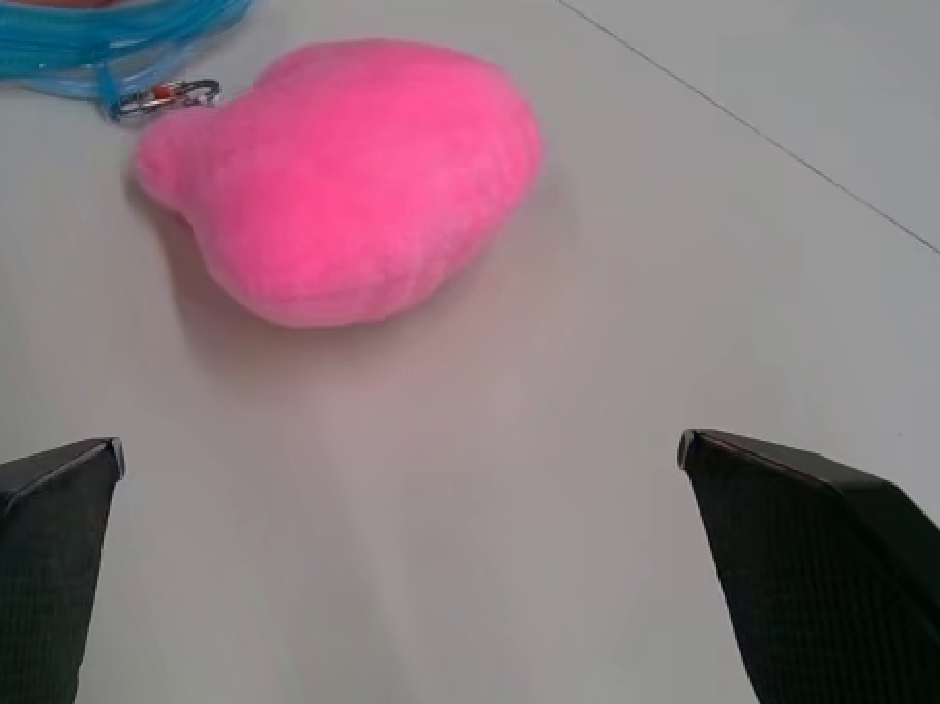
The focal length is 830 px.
Operator: Looking at the picture, what's the actual width of the pom-pom? In cm, please. Round it.
Robot: 9
